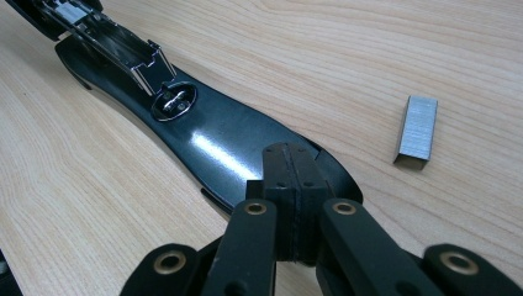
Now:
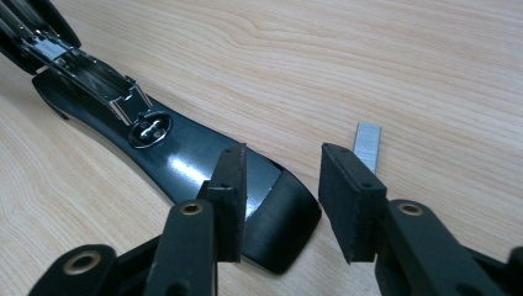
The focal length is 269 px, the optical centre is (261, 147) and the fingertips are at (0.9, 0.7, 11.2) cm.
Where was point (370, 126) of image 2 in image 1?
[424, 101]
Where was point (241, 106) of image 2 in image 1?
[271, 77]
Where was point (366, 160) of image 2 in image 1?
[420, 139]
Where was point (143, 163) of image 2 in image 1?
[167, 137]
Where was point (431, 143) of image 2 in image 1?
[498, 122]
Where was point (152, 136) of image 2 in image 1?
[176, 108]
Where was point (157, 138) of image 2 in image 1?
[181, 111]
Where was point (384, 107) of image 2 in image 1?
[439, 80]
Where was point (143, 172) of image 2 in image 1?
[167, 146]
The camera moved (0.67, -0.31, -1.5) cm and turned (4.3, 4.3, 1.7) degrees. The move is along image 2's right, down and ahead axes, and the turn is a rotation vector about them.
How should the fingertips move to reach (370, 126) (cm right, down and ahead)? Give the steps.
In image 1: (424, 101)
Lens distortion: small
Corrected for the turn = (424, 101) rotated by (-4.3, -4.3, -1.7) degrees = (395, 119)
Shift in x = 395 - 370 = 25 px
Pixels from centre = 395 - 261 = 134 px
Depth = (focal length * move right - pixels from centre * move ahead) / shift = (269 * 0.67 - 134 * (-1.5)) / 25 = (180.23 - (-201)) / 25 = 381.23 / 25 = 15.2 cm
Right of the camera = (x - centre x) * depth / focal length = (370 - 261) * 15.2 / 269 = 6.2 cm
Down from the camera = (y - centre y) * depth / focal length = (126 - 147) * 15.2 / 269 = -1.2 cm
From the fingertips = (right, down, depth) - fingertips = (6.2, -1.2, 15.2) - (0.9, 0.7, 11.2) = (5.3, -1.9, 4.0) cm
Would closing now pinch that exact spot? no
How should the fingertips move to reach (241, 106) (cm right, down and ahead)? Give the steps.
In image 1: (271, 77)
Lens distortion: small
Corrected for the turn = (271, 77) rotated by (-4.3, -4.3, -1.7) degrees = (249, 98)
Shift in x = 249 - 241 = 8 px, too small to triangulate
Depth by eye ~ 18.6 cm
Right of the camera = (x - centre x) * depth / focal length = (241 - 261) * 18.6 / 269 = -1.4 cm
Down from the camera = (y - centre y) * depth / focal length = (106 - 147) * 18.6 / 269 = -2.8 cm
From the fingertips = (right, down, depth) - fingertips = (-1.4, -2.8, 18.6) - (0.9, 0.7, 11.2) = (-2.3, -3.5, 7.4) cm
Would closing now pinch that exact spot? no
